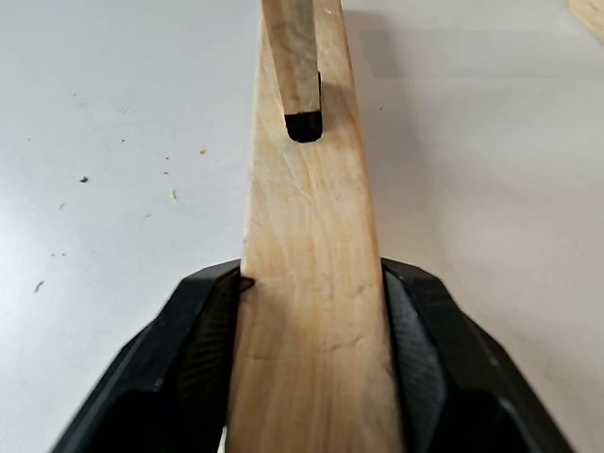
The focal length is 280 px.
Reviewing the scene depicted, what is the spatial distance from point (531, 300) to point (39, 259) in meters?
0.172

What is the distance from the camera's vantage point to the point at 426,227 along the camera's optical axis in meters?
0.106

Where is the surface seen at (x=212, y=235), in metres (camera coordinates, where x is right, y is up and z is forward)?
(-0.035, 0.004, 0.106)

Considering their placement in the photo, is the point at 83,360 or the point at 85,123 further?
the point at 85,123

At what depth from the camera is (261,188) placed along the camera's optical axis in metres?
0.091

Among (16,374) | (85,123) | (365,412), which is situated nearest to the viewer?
(365,412)

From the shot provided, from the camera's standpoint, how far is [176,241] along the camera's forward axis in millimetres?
105

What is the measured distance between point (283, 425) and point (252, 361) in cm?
1.5

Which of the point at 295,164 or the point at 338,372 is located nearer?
the point at 338,372

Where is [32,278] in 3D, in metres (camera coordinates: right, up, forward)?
(-0.097, -0.011, 0.100)

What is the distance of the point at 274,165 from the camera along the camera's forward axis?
3.69 inches

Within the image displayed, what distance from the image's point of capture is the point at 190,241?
4.14 inches

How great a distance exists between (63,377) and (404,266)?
4.15 inches

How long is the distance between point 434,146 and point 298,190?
71 millimetres

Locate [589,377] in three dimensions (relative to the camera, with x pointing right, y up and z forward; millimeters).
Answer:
(82, -38, 81)

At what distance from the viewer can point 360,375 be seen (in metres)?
0.067

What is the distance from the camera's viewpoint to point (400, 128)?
130 millimetres

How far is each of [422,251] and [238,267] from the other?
6.4 cm

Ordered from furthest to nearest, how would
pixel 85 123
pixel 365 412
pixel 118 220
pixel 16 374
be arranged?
pixel 85 123 > pixel 118 220 > pixel 16 374 > pixel 365 412

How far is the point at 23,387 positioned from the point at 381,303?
10.8 cm

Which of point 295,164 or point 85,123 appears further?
point 85,123

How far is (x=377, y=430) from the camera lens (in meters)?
0.063

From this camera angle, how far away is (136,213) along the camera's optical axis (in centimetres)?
11.2
